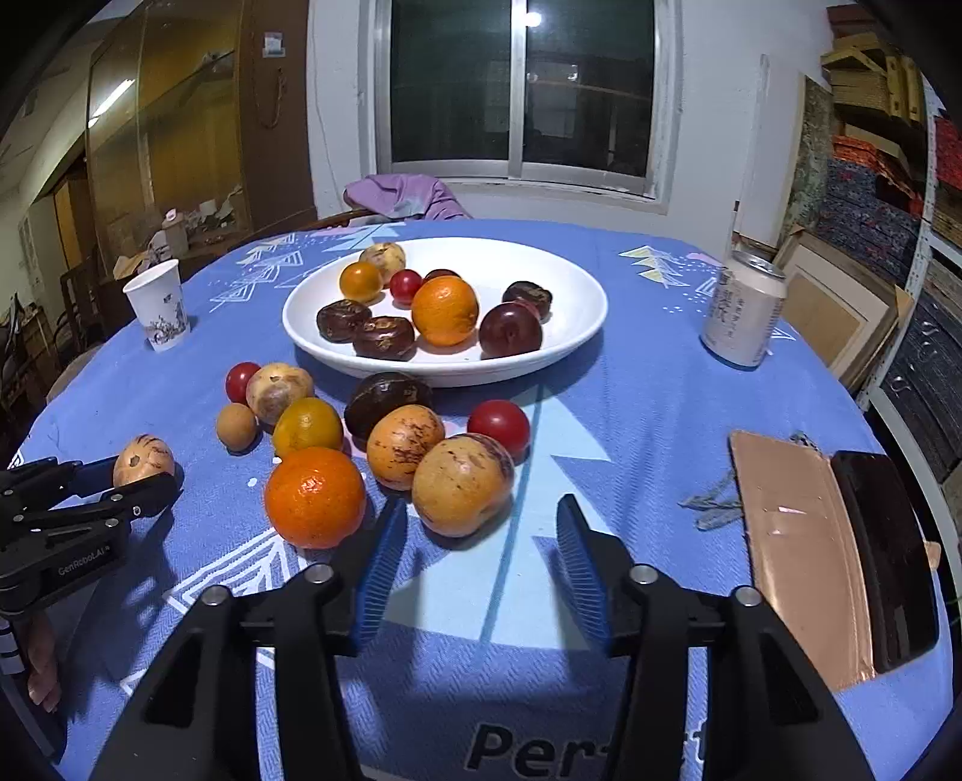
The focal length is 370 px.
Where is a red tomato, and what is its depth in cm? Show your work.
Pixel: (499, 419)
Edges: (476, 408), (529, 440)
Size in the image = √((529 − 476)² + (440 − 408)²) = 62 px
Physical size ≈ 3.0 cm
Depth = focal length × physical size / size in the image = 370 × 3.0 / 62 = 17.9 cm
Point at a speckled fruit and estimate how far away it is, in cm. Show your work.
Pixel: (466, 478)
Edges: (420, 517), (503, 447)
Size in the image = √((503 − 420)² + (517 − 447)²) = 109 px
Physical size ≈ 4.2 cm
Depth = focal length × physical size / size in the image = 370 × 4.2 / 109 = 14.3 cm
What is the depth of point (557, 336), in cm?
26.7
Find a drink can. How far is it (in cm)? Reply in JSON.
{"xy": [750, 291], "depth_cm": 22.3}
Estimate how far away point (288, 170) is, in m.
1.01
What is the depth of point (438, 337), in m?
0.24
